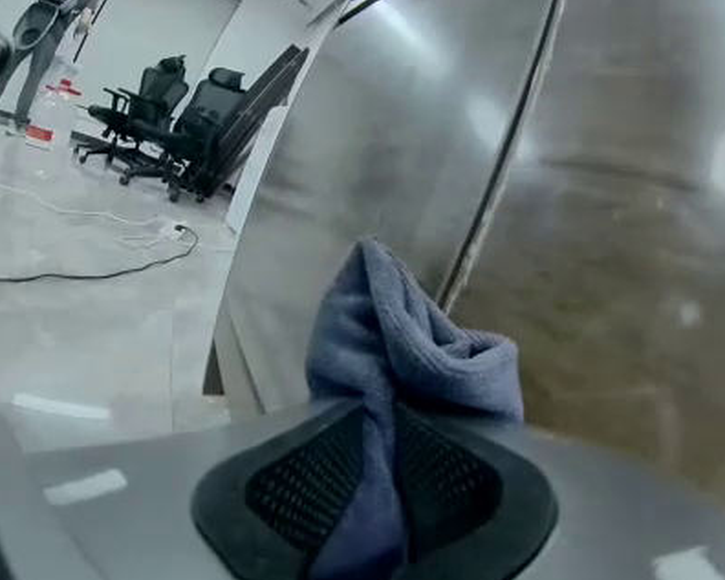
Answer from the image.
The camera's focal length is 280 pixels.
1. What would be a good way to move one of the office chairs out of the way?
Hold it by the backrest and roll it slowly on its casters, keeping clear of the cables on the floor.
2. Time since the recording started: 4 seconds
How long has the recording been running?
The recording has been running for 4 seconds.
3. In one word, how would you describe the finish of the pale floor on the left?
Glossy
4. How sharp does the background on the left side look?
Somewhat soft and blurry
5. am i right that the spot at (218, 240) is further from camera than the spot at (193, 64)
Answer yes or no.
No.
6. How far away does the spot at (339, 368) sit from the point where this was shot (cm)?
11.1 cm.
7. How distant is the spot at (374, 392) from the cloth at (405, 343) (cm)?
2.4 cm.
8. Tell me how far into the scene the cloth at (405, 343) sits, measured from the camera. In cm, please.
9.9 cm.
